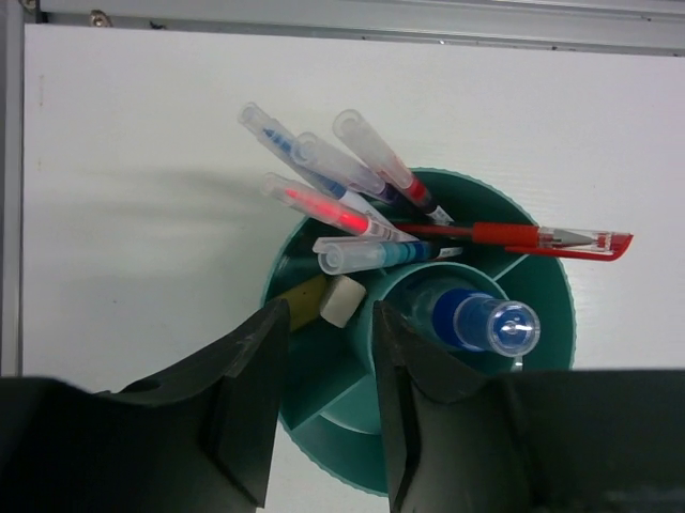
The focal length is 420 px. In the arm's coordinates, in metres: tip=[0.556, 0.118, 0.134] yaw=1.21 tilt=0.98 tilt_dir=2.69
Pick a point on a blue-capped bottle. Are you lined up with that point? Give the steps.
Blue-capped bottle: pixel (483, 321)
Spot straight below the gripper: (316, 305)
Error right in the image ≈ 0.045 m
Error up in the image ≈ -0.004 m
Image right, in the arm's axes = (cos(yaw), sin(yaw)) = (cos(1.21), sin(1.21)) = (0.353, 0.936)
Image up, in the arm's axes = (-sin(yaw), cos(yaw)) = (-0.936, 0.353)
Move = error right × image right + error up × image up = 0.045 × (0.353, 0.936) + (-0.004) × (-0.936, 0.353) = (0.020, 0.041) m
Target = tip + move = (0.556, 0.118) + (0.020, 0.041) = (0.576, 0.159) m
Distance to move = √(0.020² + 0.041²) = 0.046 m
Lined up (within 0.02 m)? 0.046 ≥ 0.02, so no
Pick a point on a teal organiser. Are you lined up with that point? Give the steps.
Teal organiser: pixel (551, 309)
Spot straight below the gripper: (316, 305)
Error right in the image ≈ 0.113 m
Error up in the image ≈ -0.003 m
Image right, in the arm's axes = (cos(yaw), sin(yaw)) = (cos(1.21), sin(1.21)) = (0.353, 0.936)
Image up, in the arm's axes = (-sin(yaw), cos(yaw)) = (-0.936, 0.353)
Move = error right × image right + error up × image up = 0.113 × (0.353, 0.936) + (-0.003) × (-0.936, 0.353) = (0.043, 0.105) m
Target = tip + move = (0.556, 0.118) + (0.043, 0.105) = (0.599, 0.223) m
Distance to move = √(0.043² + 0.105²) = 0.113 m
Lined up (within 0.02 m)? 0.113 ≥ 0.02, so no
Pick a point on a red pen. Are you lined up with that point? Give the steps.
Red pen: pixel (524, 235)
Spot straight below the gripper: (316, 305)
Error right in the image ≈ 0.092 m
Error up in the image ≈ 0.031 m
Image right, in the arm's axes = (cos(yaw), sin(yaw)) = (cos(1.21), sin(1.21)) = (0.353, 0.936)
Image up, in the arm's axes = (-sin(yaw), cos(yaw)) = (-0.936, 0.353)
Move = error right × image right + error up × image up = 0.092 × (0.353, 0.936) + 0.031 × (-0.936, 0.353) = (0.003, 0.097) m
Target = tip + move = (0.556, 0.118) + (0.003, 0.097) = (0.559, 0.215) m
Distance to move = √(0.003² + 0.097²) = 0.097 m
Lined up (within 0.02 m)? 0.097 ≥ 0.02, so no
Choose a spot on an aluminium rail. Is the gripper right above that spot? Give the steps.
Aluminium rail: pixel (322, 16)
Spot straight below the gripper: (316, 305)
Error right in the image ≈ 0.007 m
Error up in the image ≈ 0.205 m
Image right, in the arm's axes = (cos(yaw), sin(yaw)) = (cos(1.21), sin(1.21)) = (0.353, 0.936)
Image up, in the arm's axes = (-sin(yaw), cos(yaw)) = (-0.936, 0.353)
Move = error right × image right + error up × image up = 0.007 × (0.353, 0.936) + 0.205 × (-0.936, 0.353) = (-0.189, 0.079) m
Target = tip + move = (0.556, 0.118) + (-0.189, 0.079) = (0.367, 0.197) m
Distance to move = √((-0.189)² + 0.079²) = 0.205 m
Lined up (within 0.02 m)? 0.205 ≥ 0.02, so no
